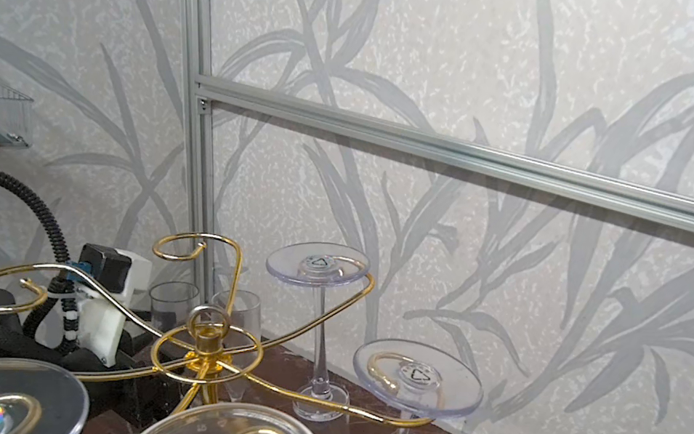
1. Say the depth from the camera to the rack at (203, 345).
10.7 in
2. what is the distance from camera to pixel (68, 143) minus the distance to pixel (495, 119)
6.7 in
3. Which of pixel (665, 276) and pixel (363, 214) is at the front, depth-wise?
Pixel (665, 276)
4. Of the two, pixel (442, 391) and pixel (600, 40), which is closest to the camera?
Pixel (442, 391)
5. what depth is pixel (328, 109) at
30.8 in
